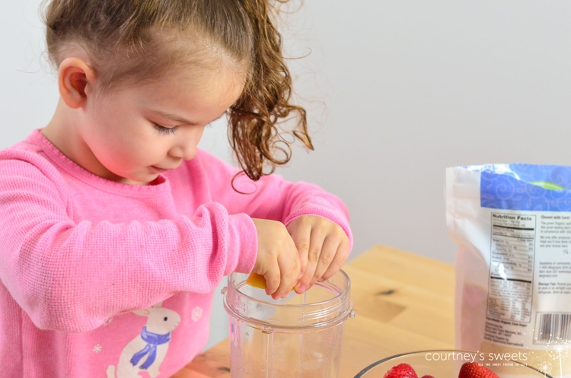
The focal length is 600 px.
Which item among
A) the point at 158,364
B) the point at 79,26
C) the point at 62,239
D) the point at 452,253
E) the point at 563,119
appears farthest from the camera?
the point at 452,253

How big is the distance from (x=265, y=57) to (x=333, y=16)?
82 cm

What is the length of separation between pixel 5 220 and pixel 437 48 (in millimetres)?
1021

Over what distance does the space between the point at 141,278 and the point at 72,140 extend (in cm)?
25

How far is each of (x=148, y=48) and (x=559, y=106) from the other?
0.93m

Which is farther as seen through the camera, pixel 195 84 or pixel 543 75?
pixel 543 75

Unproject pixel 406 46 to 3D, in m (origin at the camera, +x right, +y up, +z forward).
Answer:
(0.27, 0.32, 1.34)

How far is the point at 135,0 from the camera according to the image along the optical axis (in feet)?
1.87

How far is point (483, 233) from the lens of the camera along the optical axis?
2.03 ft

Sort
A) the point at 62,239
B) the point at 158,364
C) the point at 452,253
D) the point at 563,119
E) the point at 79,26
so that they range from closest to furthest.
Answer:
the point at 62,239, the point at 79,26, the point at 158,364, the point at 563,119, the point at 452,253

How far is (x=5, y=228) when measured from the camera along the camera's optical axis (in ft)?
1.77

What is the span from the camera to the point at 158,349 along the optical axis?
76cm

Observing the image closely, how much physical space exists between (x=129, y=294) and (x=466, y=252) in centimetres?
35

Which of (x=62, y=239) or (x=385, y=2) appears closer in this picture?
(x=62, y=239)

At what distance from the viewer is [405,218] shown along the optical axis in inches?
57.7

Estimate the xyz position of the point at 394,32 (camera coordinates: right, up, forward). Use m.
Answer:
(0.25, 0.35, 1.35)

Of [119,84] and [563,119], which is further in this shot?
[563,119]

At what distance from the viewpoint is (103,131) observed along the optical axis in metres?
0.63

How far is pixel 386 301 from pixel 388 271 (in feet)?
0.36

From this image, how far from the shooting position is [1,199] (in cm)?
56

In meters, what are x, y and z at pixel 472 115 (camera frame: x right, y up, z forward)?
(0.41, 0.16, 1.30)

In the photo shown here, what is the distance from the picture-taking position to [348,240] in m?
0.68

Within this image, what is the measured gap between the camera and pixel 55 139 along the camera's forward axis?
69 centimetres
